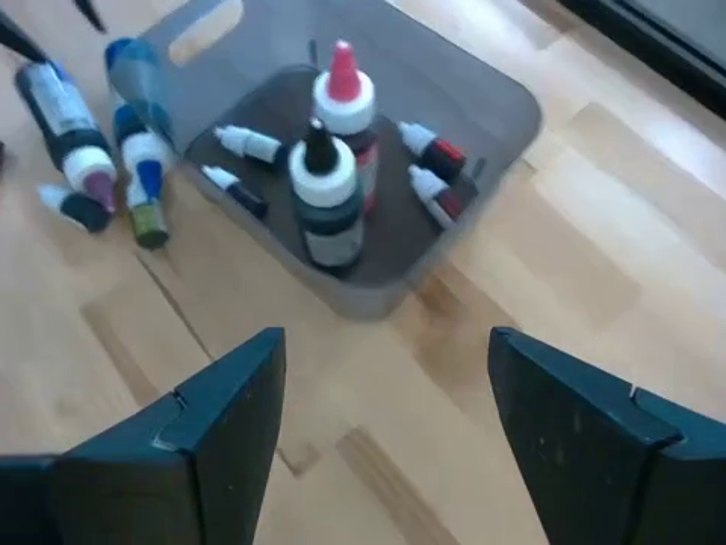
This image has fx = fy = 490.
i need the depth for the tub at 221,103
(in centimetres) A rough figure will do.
33cm

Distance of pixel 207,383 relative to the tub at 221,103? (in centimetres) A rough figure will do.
29cm

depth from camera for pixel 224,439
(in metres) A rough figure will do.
0.07m

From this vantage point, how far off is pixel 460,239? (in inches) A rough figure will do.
12in

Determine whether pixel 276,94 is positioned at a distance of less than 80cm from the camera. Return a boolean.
true

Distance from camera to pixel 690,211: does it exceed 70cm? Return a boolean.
false

